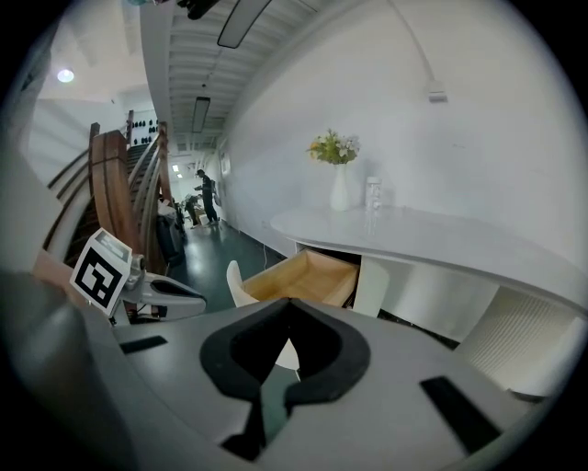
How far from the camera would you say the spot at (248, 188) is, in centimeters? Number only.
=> 208.0
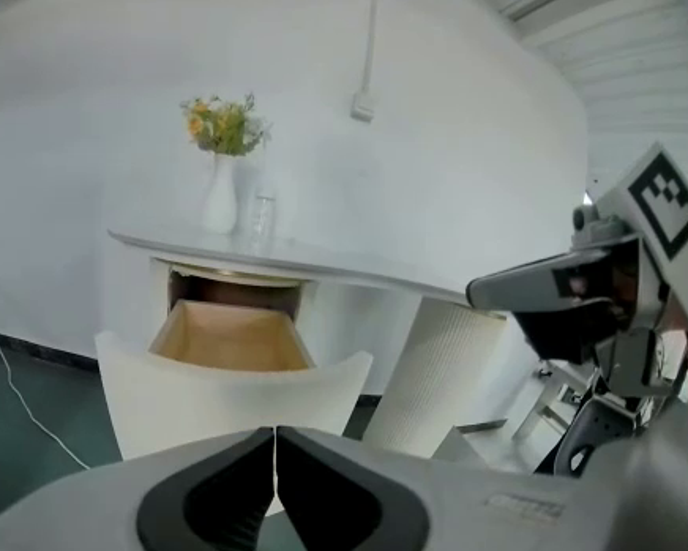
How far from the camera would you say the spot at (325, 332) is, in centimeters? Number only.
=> 103.4
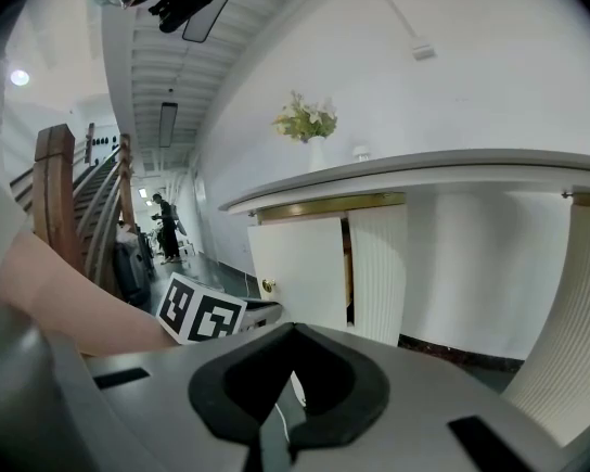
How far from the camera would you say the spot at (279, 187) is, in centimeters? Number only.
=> 19.4
